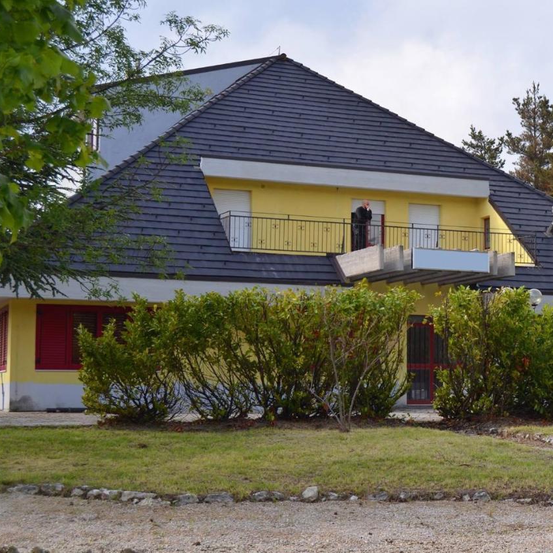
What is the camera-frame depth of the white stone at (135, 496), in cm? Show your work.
Edges: (120, 495), (156, 496)
Physical size across the line of sight ≈ 35.3 cm
Size in pixels = √((156 − 120)² + (496 − 495)²) = 36 px
Focal length ≈ 1000 px
Distance from the camera = focal length × physical size ÷ size in pixels = 1000 × 35.3 ÷ 36 = 980.6 cm
